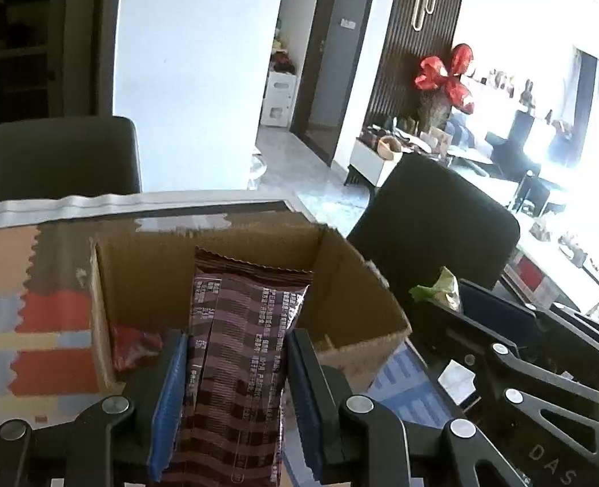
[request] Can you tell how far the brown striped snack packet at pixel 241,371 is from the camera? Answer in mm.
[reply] 109 millimetres
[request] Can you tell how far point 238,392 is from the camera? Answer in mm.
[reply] 105 millimetres
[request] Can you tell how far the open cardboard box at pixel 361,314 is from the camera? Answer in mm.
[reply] 324 millimetres
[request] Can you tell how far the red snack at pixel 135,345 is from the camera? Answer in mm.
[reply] 292 millimetres
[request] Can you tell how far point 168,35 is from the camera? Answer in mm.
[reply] 1036 millimetres
